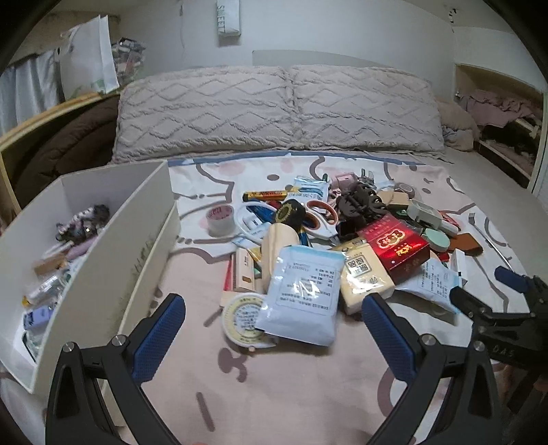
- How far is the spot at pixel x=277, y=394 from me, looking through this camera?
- 14.1 centimetres
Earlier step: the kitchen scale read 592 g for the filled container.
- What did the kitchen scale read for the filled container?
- The kitchen scale read 592 g.
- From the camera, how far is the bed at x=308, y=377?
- 15.2 centimetres
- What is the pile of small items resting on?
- A light patterned sheet
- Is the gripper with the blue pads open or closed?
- It is open.
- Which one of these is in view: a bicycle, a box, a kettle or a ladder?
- Box
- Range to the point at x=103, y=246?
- 13.1 centimetres
